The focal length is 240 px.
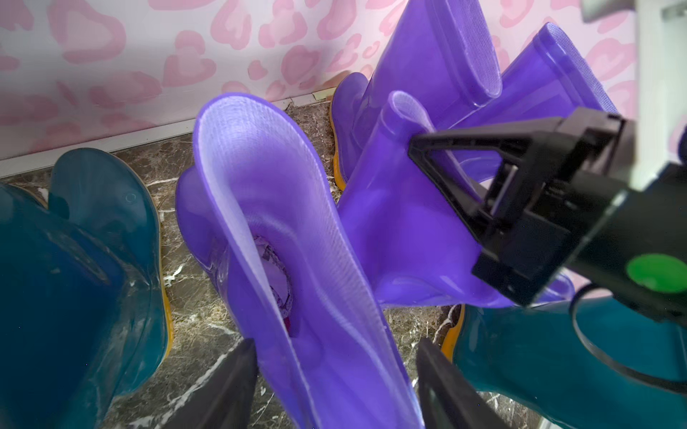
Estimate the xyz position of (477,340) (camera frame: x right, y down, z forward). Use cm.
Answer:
(22.4, 18.7, 37.8)

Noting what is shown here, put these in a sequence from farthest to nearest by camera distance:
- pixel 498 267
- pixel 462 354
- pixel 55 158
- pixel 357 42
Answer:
pixel 357 42
pixel 462 354
pixel 55 158
pixel 498 267

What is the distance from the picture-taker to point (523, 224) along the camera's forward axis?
103 millimetres

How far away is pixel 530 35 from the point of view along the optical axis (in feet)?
1.36

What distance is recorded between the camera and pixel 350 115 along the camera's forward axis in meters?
0.43

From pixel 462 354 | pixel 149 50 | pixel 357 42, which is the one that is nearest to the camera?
pixel 149 50

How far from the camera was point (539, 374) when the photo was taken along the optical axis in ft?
0.93

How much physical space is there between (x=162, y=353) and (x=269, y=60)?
390 mm

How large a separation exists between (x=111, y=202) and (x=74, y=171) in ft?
0.16

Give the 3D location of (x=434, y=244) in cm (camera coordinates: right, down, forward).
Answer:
(6.9, 2.0, 16.7)

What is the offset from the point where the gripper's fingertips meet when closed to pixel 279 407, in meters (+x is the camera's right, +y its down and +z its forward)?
(-0.070, 0.177, 0.206)

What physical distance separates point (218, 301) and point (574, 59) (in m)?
0.54

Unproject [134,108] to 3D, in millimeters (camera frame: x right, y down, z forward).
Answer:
(-273, -134, 326)

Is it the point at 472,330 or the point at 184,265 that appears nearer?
the point at 184,265

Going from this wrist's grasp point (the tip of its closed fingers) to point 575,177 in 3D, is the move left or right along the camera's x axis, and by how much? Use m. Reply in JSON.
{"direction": "right", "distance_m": 0.087}

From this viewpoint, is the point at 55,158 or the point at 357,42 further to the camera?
the point at 357,42

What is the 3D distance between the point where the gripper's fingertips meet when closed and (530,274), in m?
0.09

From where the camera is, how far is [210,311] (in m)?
0.30

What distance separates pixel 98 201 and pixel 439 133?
0.33m

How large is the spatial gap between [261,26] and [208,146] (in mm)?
311

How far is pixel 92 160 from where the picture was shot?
26.7 centimetres

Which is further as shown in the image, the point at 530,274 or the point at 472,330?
the point at 472,330

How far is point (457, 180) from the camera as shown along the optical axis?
0.16 m

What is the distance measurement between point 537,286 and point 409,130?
11.0 centimetres

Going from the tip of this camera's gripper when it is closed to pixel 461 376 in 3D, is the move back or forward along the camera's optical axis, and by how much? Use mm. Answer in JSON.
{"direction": "back", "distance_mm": 24}

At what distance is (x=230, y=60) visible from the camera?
343 millimetres

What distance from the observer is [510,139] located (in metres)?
0.12
